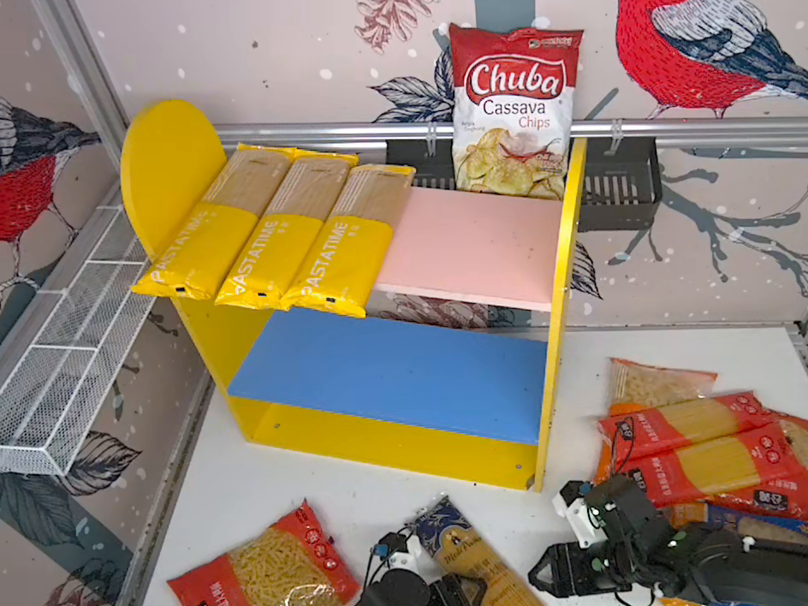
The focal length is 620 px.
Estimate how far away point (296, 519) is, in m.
0.927
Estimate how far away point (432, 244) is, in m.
0.769
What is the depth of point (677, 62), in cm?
90.3
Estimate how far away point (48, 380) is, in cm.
74.6
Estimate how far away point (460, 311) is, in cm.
125.9
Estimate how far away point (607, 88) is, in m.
0.923
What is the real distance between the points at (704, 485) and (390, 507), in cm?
48.7
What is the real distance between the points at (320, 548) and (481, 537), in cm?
23.9
